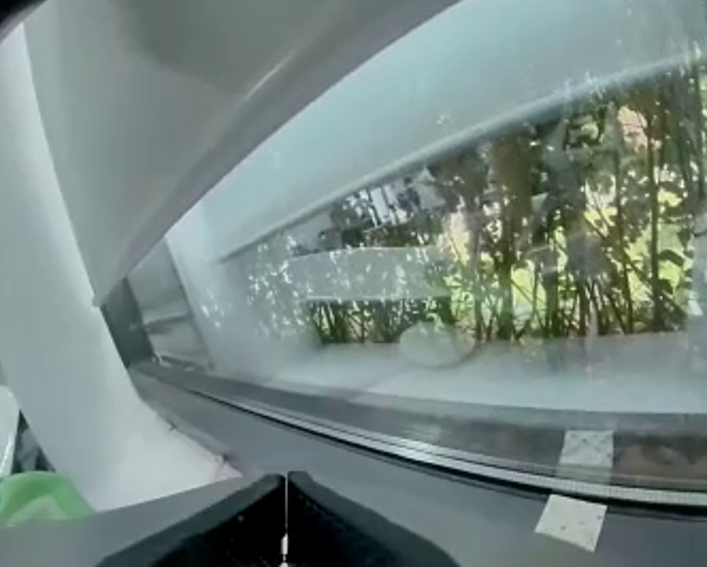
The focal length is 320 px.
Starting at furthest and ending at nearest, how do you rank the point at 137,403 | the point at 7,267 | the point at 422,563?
the point at 137,403 > the point at 7,267 > the point at 422,563

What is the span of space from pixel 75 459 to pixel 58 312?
0.280 metres

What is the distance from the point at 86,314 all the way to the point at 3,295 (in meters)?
0.156

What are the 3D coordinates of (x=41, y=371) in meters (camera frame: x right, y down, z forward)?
(-0.532, 0.148, 0.379)

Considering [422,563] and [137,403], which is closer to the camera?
[422,563]

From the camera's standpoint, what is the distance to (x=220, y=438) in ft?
1.315

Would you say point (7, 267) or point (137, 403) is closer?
point (7, 267)

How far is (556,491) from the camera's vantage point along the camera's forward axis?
0.175m

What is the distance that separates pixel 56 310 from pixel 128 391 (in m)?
0.209

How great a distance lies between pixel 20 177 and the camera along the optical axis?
379mm

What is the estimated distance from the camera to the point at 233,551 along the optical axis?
64 mm

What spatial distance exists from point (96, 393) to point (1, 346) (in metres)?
0.196

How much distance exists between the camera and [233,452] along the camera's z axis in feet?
1.197

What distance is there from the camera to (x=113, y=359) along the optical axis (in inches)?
19.12

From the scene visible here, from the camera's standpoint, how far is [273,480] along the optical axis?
0.297ft

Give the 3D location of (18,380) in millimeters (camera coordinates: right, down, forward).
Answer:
(-559, 159, 345)

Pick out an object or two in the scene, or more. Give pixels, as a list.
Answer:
- bottle [35, 501]

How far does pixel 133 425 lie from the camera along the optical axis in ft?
1.616
